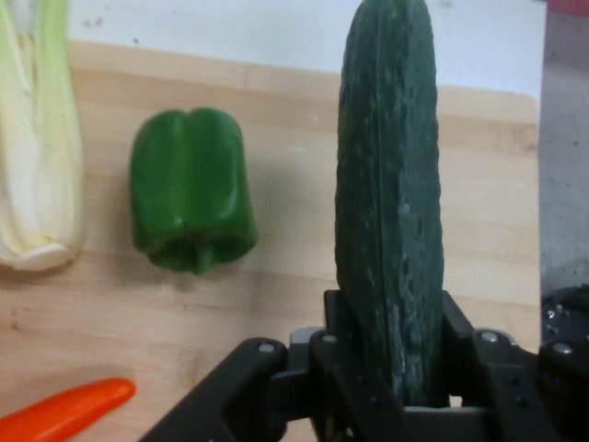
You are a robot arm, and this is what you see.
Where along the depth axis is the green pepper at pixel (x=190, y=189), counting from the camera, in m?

0.283

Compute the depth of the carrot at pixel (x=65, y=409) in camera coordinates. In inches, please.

11.3

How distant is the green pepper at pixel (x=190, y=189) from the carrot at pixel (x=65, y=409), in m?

0.130

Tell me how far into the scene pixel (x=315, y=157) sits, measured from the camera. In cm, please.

34.8

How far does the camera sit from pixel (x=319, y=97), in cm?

35.9

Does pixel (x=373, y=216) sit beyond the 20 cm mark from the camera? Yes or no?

No.

